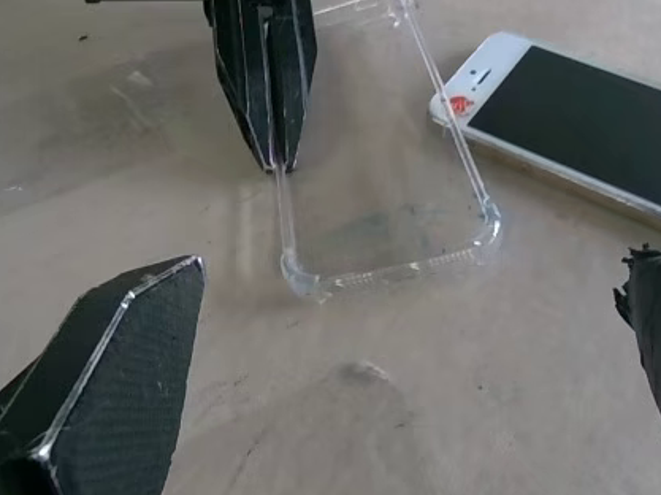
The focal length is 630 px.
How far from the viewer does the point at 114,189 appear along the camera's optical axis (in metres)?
0.218

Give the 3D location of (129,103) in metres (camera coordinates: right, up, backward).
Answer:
(-0.078, 0.056, -0.244)

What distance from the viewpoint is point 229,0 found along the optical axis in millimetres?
203

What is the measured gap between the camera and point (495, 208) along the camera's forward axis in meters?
0.196

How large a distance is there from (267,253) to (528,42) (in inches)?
5.03

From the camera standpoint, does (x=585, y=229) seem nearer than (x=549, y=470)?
No

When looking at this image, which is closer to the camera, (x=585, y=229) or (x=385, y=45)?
(x=585, y=229)

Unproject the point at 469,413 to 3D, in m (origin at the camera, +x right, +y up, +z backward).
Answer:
(0.035, -0.042, -0.158)

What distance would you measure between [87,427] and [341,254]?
13.1 centimetres

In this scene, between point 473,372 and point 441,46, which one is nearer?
point 473,372

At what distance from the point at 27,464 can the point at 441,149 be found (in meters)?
0.175

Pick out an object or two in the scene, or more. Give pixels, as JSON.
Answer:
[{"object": "clear plastic phone case", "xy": [378, 149]}]

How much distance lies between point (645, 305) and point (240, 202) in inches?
5.59

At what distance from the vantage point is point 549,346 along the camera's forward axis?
166mm

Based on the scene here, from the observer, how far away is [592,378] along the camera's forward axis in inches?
6.28

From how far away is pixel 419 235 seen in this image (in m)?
0.192

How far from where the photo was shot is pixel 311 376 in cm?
17.0

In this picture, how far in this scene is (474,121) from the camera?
21.1cm
